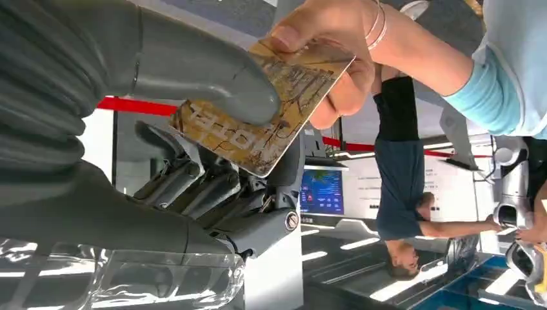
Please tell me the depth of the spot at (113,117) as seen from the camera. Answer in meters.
2.956 meters
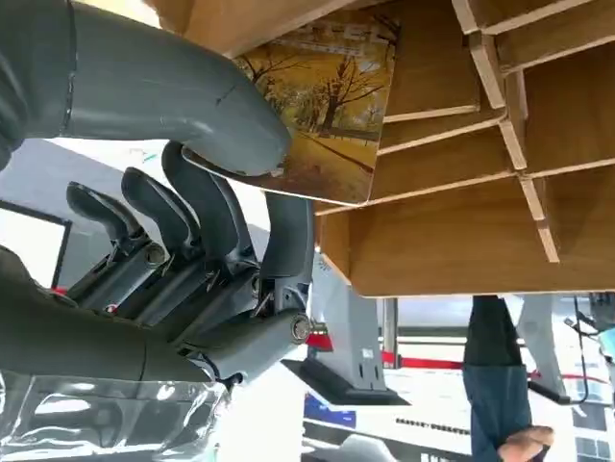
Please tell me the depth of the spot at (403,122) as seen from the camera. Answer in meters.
0.153 meters
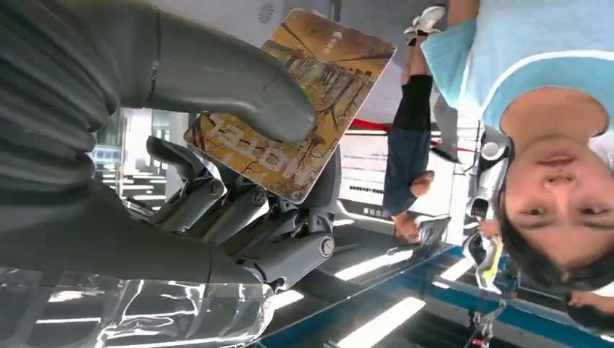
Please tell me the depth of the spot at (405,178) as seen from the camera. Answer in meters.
2.203 meters
